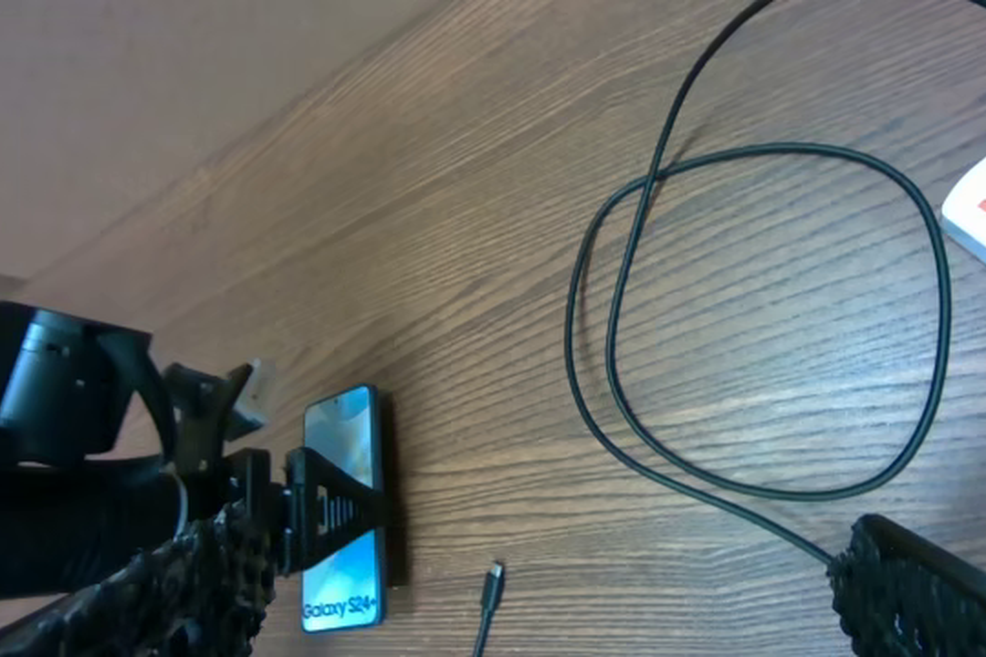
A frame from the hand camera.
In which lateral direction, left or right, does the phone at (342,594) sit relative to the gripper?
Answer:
Left
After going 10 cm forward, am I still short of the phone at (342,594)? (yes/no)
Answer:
Yes
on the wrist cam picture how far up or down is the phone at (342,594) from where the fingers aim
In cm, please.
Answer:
23.7 cm down
